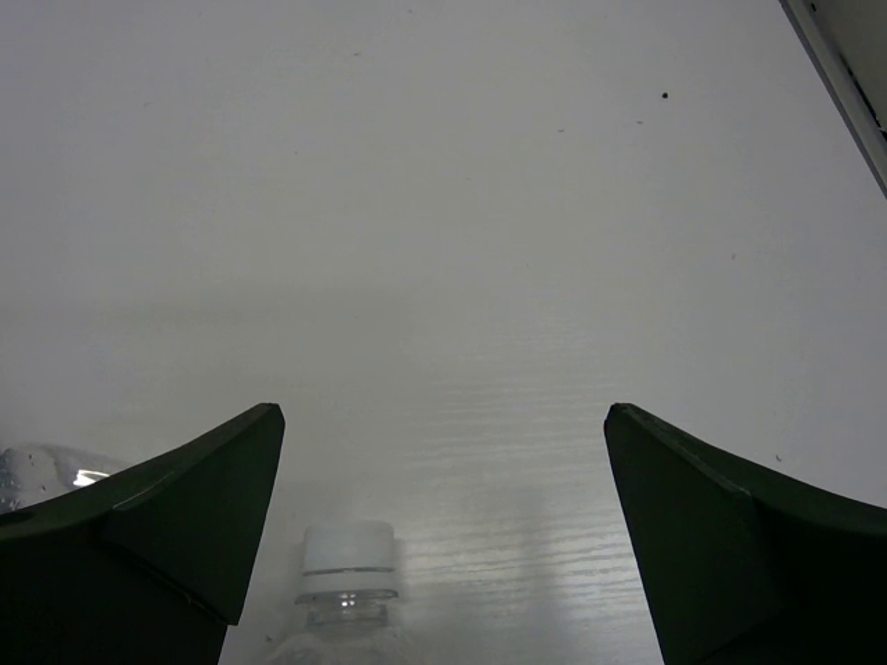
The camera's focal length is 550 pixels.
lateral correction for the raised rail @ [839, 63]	right
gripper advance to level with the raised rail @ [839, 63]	27.7 cm
